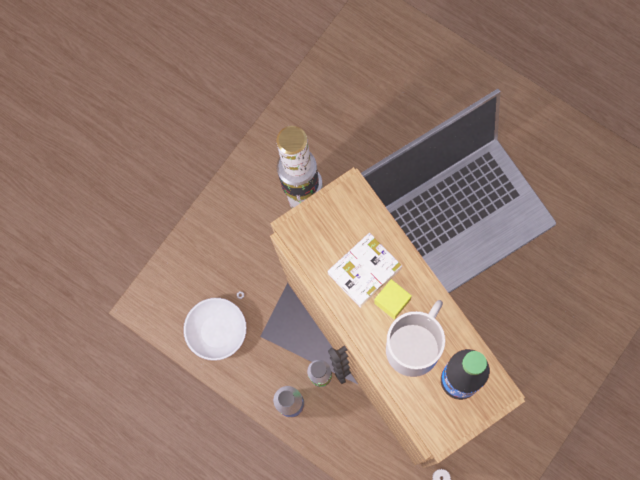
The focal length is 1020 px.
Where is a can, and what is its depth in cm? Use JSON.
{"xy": [294, 150], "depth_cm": 174.7}
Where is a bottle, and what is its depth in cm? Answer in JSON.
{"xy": [289, 401], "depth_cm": 187.4}
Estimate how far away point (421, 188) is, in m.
2.076
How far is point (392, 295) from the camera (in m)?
1.562
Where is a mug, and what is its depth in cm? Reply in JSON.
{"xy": [415, 342], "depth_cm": 158.0}
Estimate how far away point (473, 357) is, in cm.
134.4
